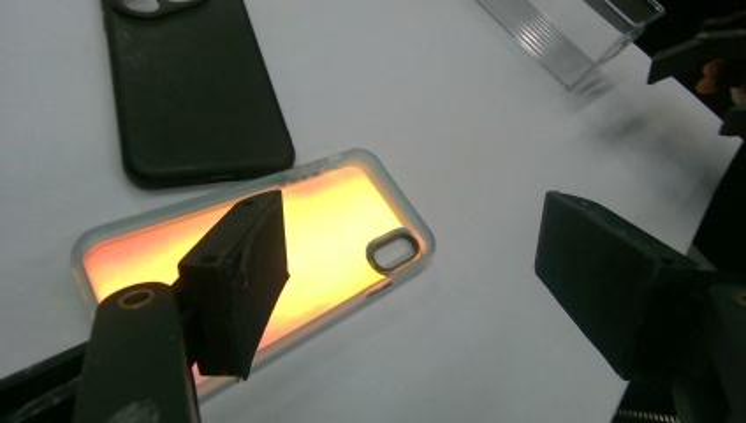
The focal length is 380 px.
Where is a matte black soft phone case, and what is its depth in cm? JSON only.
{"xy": [203, 129], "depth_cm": 18.3}
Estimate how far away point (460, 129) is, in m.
0.27
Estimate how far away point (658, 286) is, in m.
0.07
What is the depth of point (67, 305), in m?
0.14
